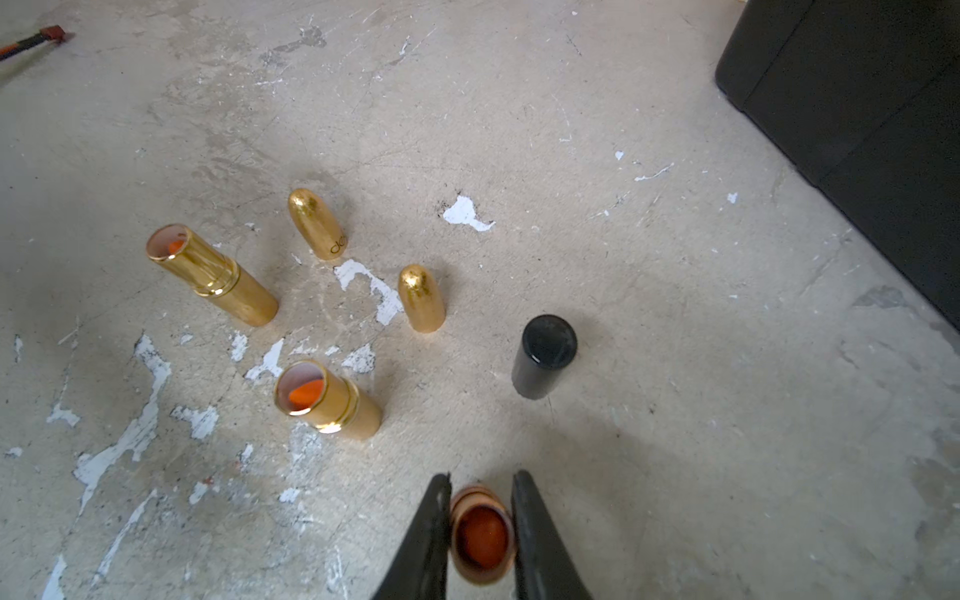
<question>How about the lipstick tube at (218, 280), does it exceed 0.8 centimeters across?
A) Yes
B) No</question>
<answer>A) Yes</answer>
<question>Give me the depth of the lipstick tube at (218, 280).
A) 55 centimeters
B) 28 centimeters
C) 14 centimeters
D) 108 centimeters</question>
<answer>C) 14 centimeters</answer>
